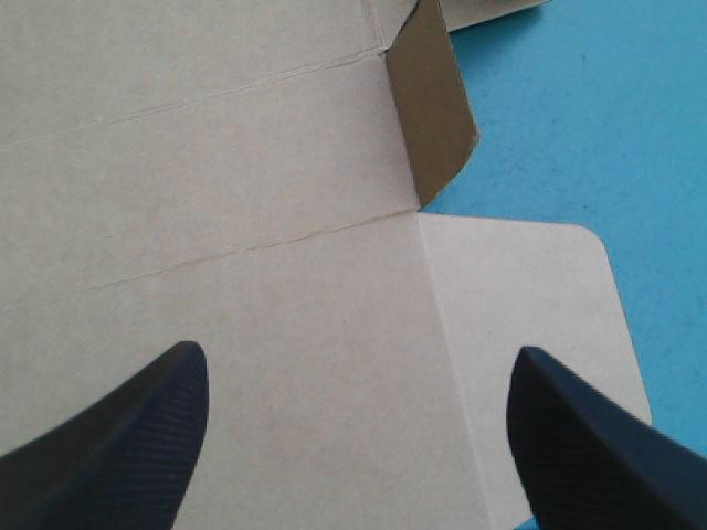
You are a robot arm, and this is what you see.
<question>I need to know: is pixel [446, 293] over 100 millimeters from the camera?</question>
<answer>yes</answer>
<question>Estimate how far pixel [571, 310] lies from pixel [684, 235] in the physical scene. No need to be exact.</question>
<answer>~76 millimeters</answer>
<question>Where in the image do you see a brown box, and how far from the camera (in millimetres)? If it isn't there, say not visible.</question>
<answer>[220, 221], 328 millimeters</answer>
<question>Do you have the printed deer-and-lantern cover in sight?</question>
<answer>no</answer>
